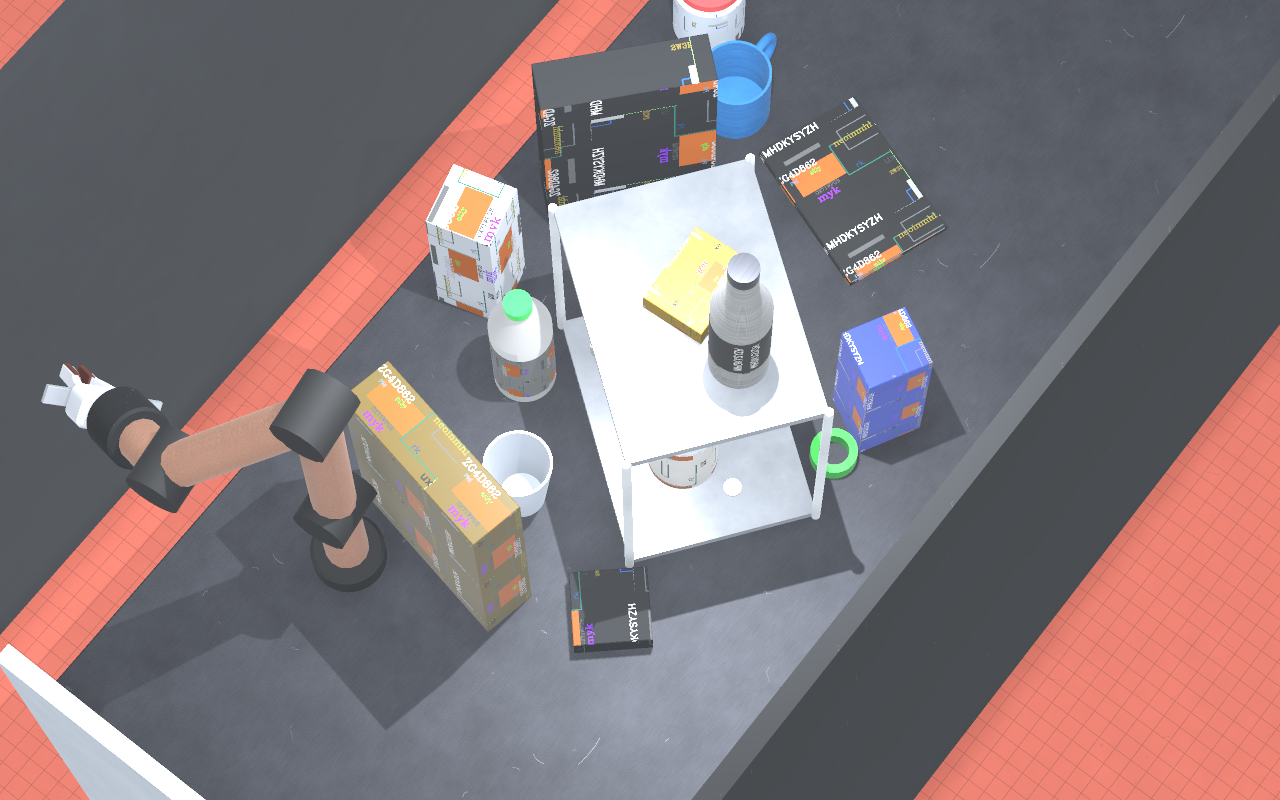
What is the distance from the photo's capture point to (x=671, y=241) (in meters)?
3.305

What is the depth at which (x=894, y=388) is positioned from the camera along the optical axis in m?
3.412

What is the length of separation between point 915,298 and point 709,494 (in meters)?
0.318

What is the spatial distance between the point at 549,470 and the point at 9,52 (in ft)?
4.975

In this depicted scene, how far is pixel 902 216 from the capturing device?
3.641 m

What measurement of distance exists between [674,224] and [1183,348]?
674 mm

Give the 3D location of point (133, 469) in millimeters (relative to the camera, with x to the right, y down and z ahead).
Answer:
(-491, 67, 3261)

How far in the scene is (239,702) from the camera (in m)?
3.469

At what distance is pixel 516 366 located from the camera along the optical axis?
3.484 m

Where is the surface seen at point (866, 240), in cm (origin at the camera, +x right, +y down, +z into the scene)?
(24.5, -17.2, 363.2)

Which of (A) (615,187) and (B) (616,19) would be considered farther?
(B) (616,19)

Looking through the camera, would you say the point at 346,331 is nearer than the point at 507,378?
No

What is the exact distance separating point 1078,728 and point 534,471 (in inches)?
41.84

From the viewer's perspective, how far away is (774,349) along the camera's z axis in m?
3.264

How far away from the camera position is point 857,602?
287.7 cm

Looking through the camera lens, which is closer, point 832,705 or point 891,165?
point 832,705

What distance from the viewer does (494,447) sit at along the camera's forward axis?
347.0 centimetres
